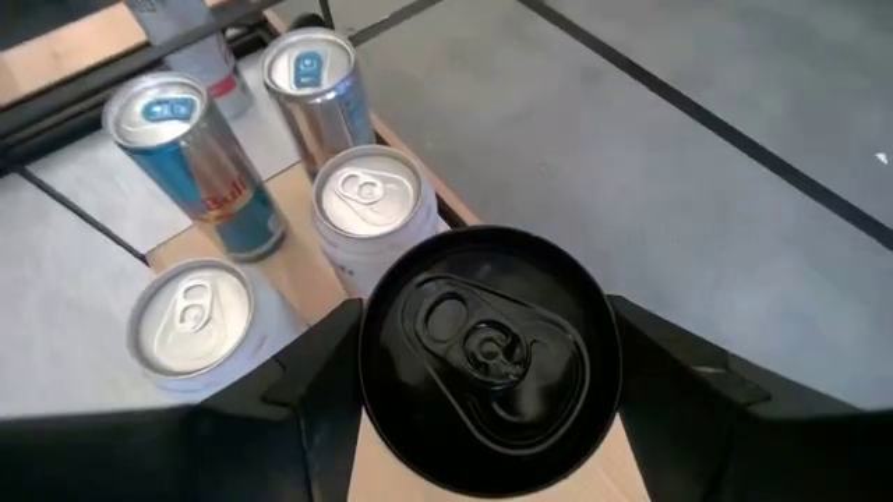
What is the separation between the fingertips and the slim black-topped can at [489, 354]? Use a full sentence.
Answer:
The separation between the fingertips and the slim black-topped can at [489, 354] measures 0.017m.
